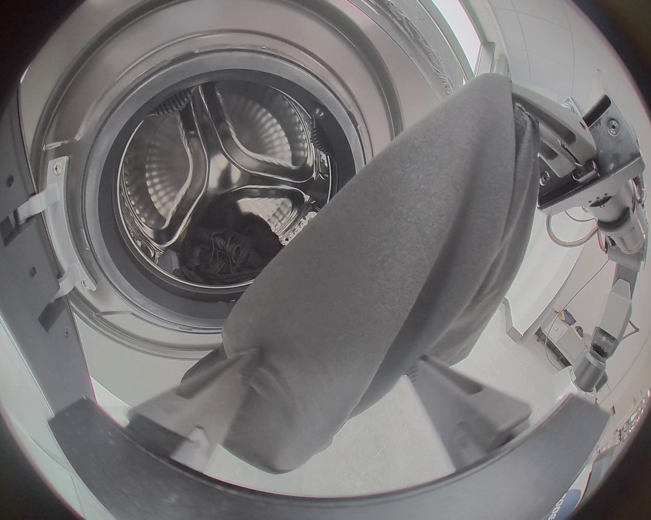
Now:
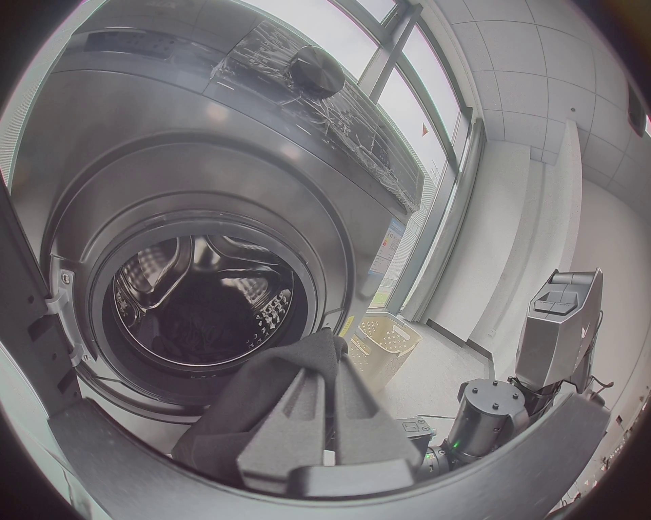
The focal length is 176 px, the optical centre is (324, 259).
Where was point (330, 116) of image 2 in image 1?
out of view
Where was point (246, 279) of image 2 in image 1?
[269, 199]
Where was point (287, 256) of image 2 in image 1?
[337, 112]
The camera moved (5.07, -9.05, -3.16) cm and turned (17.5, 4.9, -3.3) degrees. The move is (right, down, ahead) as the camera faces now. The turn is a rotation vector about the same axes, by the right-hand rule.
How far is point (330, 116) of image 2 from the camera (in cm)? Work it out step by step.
Same point in image 1: out of view, so can't triangulate
Estimated depth ~ 15.5 cm
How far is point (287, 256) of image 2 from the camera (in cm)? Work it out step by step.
Same point in image 1: (337, 112)
Lens distortion: too large to triangulate
Estimated depth ~ 21.1 cm
